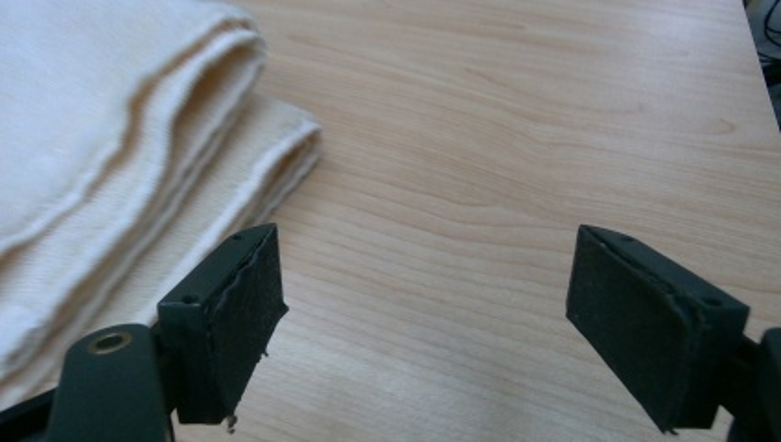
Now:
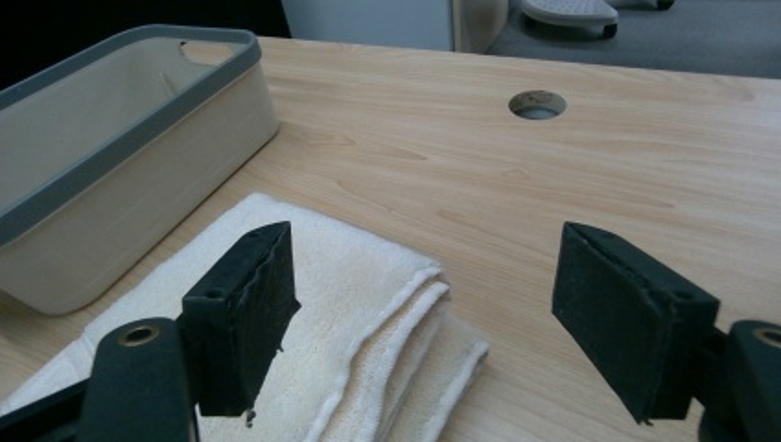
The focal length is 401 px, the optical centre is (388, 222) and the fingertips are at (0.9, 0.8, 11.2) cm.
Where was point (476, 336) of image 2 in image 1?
[304, 116]
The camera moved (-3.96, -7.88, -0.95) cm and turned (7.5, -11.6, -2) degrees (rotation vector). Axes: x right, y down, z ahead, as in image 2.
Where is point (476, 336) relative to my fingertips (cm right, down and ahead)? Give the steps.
Match in image 1: (304, 116)
Lens distortion: small
With the camera's turn undone = (304, 116) rotated by (-7.5, 11.6, 2) degrees = (390, 171)
Shift in y = 171 − 336 = -165 px
Pixels from centre = 171 − 222 = -51 px
Depth = (focal length × move down − pixels from centre × move ahead) / shift = (401 × (-7.88) − (-51) × (-0.95)) / (-165) = (-3159.88 − 48.45) / (-165) = -3208.33 / (-165) = 19.4 cm
Right of the camera = (x − centre x) × depth / focal length = (476 − 388) × 19.4 / 401 = 4.3 cm
Down from the camera = (y − centre y) × depth / focal length = (336 − 222) × 19.4 / 401 = 5.5 cm
Offset = (right, down, depth) − fingertips = (4.3, 5.5, 19.4) − (0.9, 0.8, 11.2) = (3.4, 4.7, 8.2) cm
Would the fingertips close on that exact spot? no
